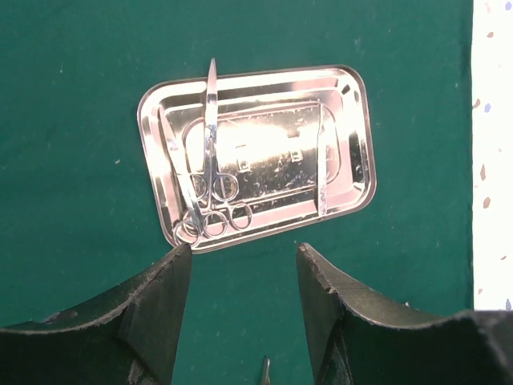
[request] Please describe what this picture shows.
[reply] A shiny rectangular metal tray holding several metal instruments rests on a dark green surface, with dark gripper fingers visible at the bottom and a speckled white strip at the right.
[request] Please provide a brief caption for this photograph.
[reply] Metal instruments in a shiny tray
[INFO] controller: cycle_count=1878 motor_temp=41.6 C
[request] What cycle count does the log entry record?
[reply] The log entry records a cycle count of 1878.
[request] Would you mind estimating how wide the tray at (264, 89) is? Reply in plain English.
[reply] Probably around 0.170 metres.
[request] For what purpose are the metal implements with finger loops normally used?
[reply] Cutting or gripping things
